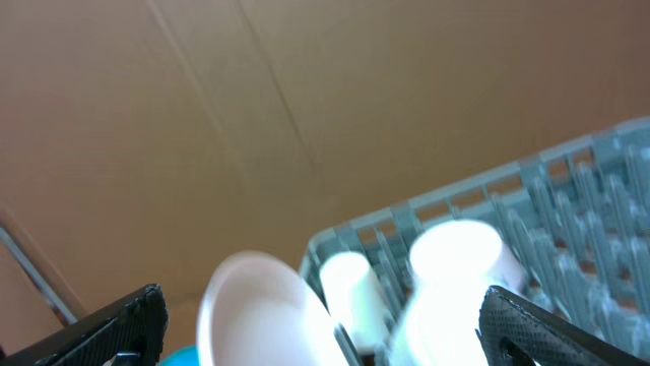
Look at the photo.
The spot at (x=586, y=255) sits 36.7 centimeters from the camera.
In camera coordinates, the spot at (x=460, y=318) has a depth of 22.5 centimeters.
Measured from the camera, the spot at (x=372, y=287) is 35.4 centimeters away.
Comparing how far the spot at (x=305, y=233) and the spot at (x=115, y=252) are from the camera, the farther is the spot at (x=115, y=252).
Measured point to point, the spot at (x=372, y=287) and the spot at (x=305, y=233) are 33.3 centimeters apart.
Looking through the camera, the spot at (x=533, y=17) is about 50.1 centimeters away.
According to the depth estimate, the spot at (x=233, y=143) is 63.7 centimeters from the camera.
